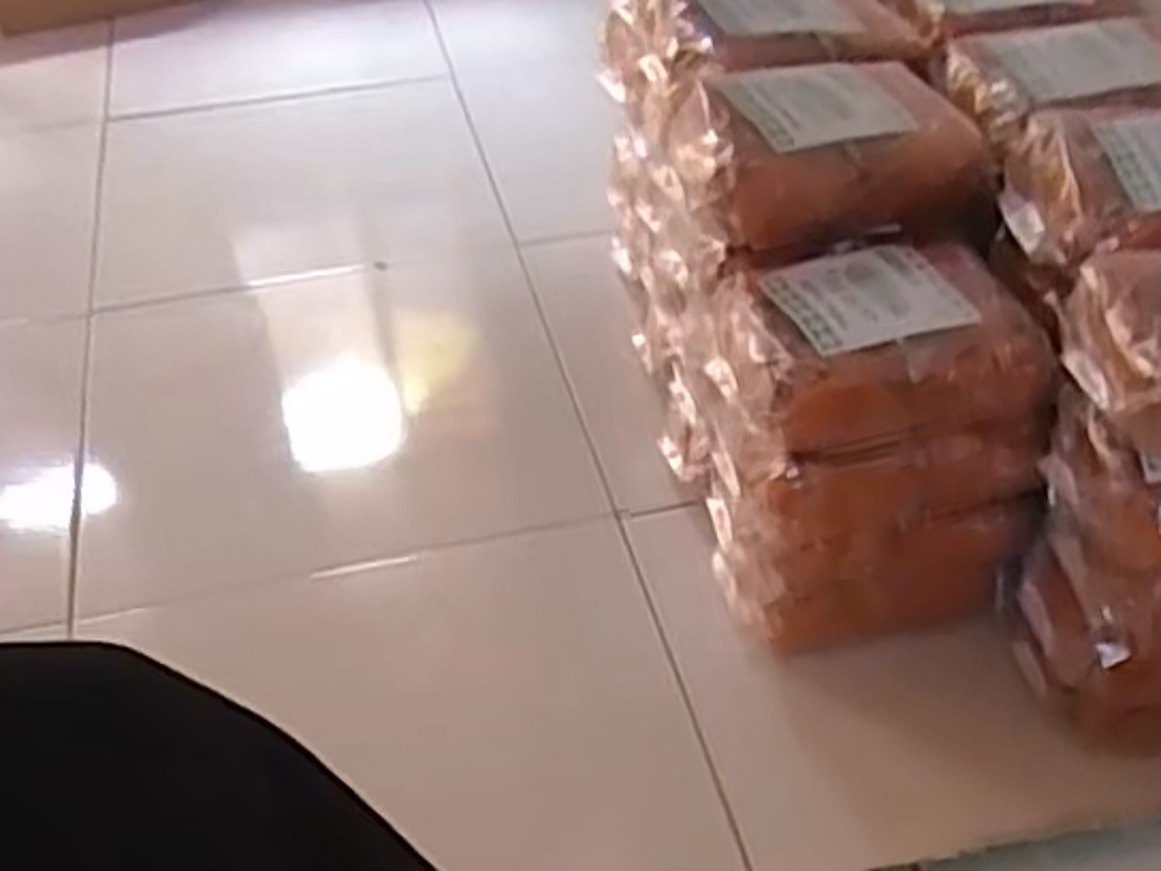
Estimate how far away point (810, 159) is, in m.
0.788
